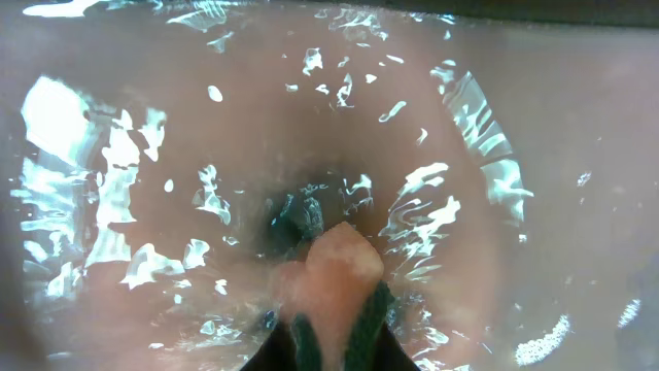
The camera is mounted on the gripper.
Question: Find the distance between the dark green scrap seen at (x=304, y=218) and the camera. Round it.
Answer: I'd estimate 9 cm.

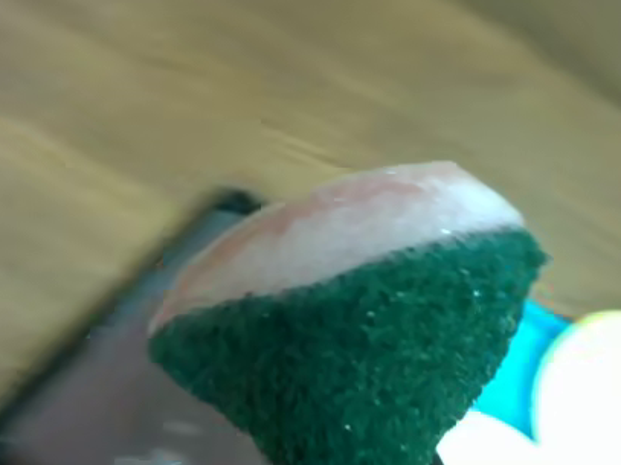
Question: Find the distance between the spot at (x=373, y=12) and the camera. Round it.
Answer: I'd estimate 52 cm.

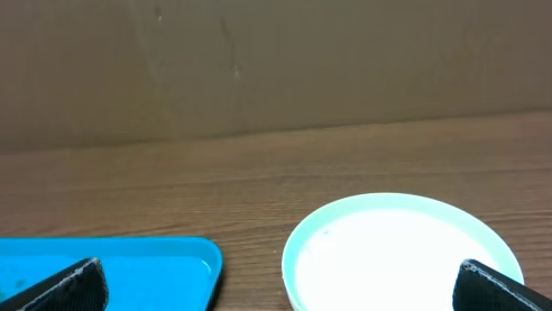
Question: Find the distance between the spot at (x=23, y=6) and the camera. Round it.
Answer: I'd estimate 60 cm.

